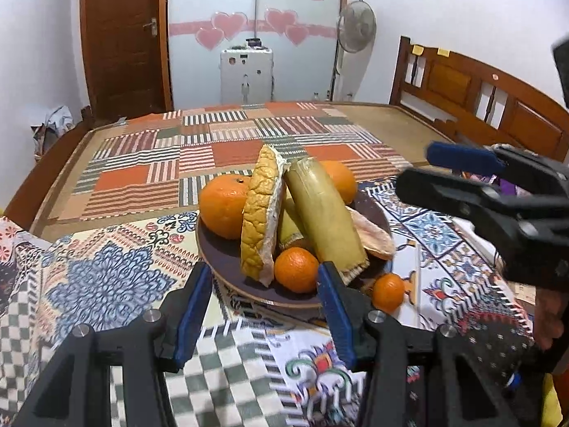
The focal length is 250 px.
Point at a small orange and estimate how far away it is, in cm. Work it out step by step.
Pixel: (296, 265)
Edges: (292, 291), (299, 247)
Size in the image = √((299 − 292)² + (291 − 247)²) = 45 px
Actual size ≈ 3.3 cm
Depth = focal length × actual size ÷ size in the image = 250 × 3.3 ÷ 45 = 18.3 cm
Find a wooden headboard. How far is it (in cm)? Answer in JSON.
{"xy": [453, 82], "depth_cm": 99.6}
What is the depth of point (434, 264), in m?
0.23
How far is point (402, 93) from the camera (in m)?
1.44
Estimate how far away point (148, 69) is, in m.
2.06
